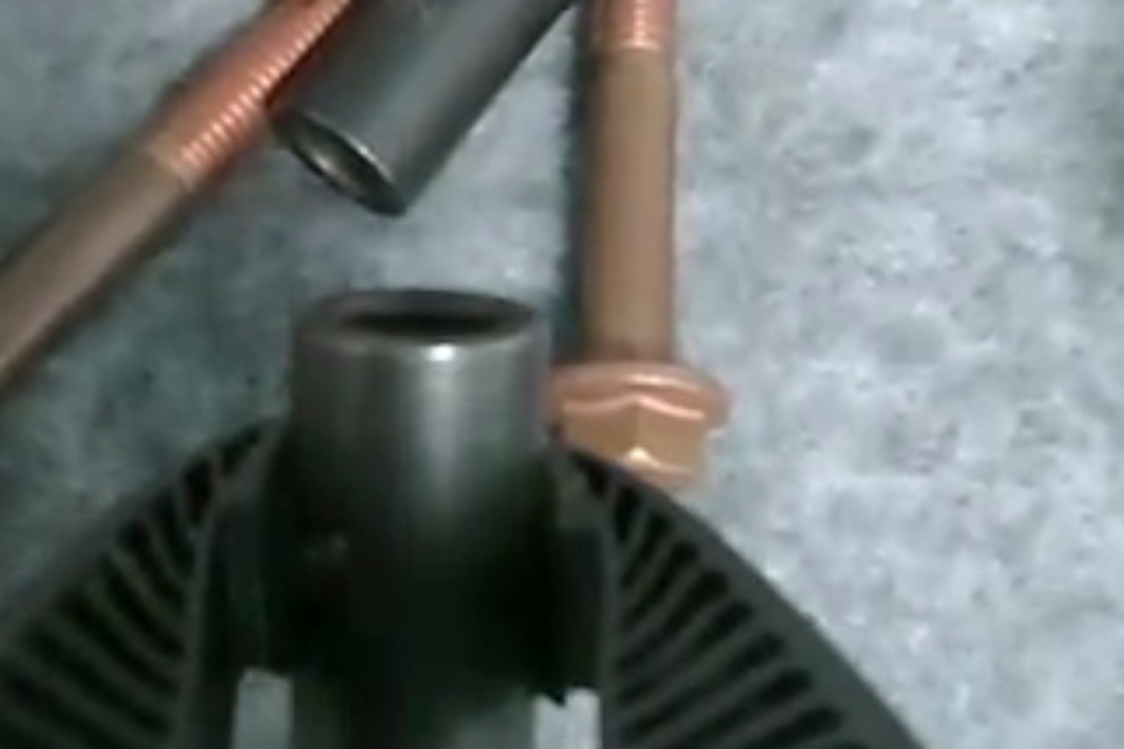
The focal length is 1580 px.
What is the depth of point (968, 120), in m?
0.182
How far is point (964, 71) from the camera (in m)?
0.184
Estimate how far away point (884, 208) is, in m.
0.176
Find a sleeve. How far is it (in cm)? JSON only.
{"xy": [414, 652], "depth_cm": 11.6}
